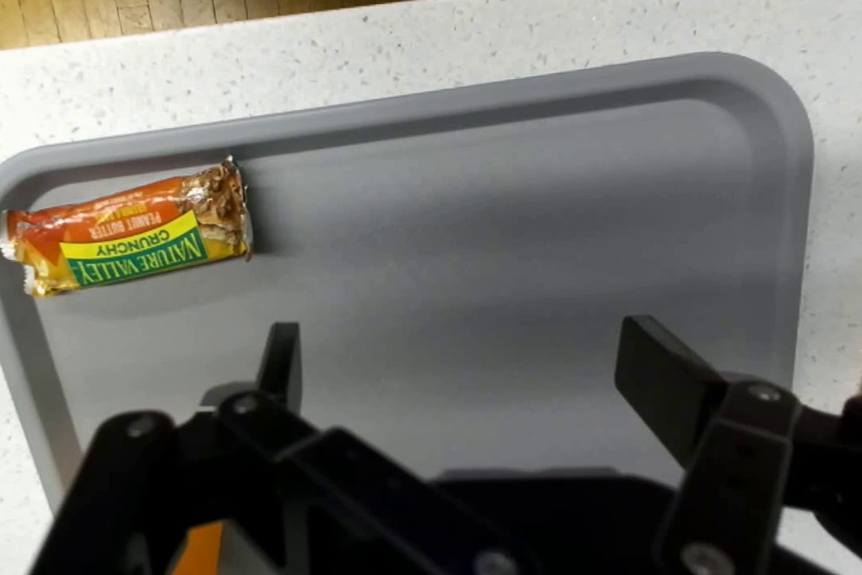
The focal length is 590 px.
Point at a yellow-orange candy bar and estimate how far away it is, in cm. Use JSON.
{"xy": [168, 225], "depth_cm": 28.1}
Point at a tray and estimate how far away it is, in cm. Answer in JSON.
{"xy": [489, 215], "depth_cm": 30.3}
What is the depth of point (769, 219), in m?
0.29
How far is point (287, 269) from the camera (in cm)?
31.2
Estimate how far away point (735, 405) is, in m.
0.11
